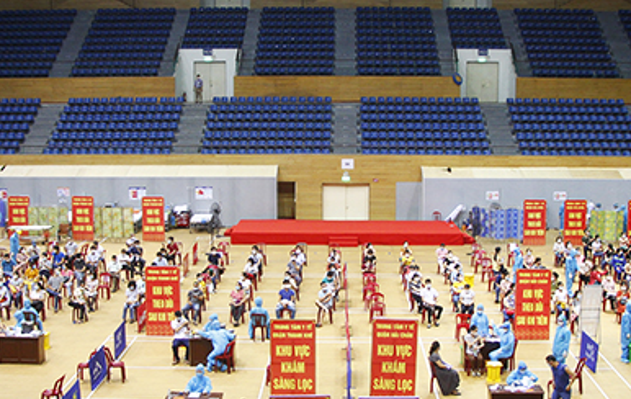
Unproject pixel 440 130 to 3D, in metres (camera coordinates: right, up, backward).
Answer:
(6.58, 3.64, -45.41)

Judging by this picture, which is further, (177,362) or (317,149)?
(317,149)

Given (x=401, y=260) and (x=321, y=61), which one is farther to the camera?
(x=321, y=61)

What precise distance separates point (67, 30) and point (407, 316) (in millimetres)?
35590

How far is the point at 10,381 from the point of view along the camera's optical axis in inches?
800

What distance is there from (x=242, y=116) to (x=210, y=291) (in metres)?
19.1

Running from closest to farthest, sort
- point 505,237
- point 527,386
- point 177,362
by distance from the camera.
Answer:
point 527,386 < point 177,362 < point 505,237

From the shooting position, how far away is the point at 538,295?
2352 centimetres

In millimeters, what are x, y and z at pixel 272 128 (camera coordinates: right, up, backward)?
(-2268, 3718, -45719)

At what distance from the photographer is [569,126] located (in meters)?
45.5

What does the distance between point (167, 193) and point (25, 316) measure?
20.7 metres

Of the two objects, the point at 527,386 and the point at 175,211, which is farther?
the point at 175,211

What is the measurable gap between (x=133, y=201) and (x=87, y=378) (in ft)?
73.4

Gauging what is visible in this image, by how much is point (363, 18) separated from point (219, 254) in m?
26.0

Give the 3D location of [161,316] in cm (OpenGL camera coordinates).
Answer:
(-430, -326, -2395)

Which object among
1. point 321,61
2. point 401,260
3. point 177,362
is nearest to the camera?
point 177,362

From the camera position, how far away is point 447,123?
45961mm

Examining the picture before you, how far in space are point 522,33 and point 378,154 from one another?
15.3 m

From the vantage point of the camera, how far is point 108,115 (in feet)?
155

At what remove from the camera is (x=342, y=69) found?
50431mm

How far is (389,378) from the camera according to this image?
664 inches

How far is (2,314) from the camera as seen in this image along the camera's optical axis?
25935mm

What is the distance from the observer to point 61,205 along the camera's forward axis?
41.7 metres
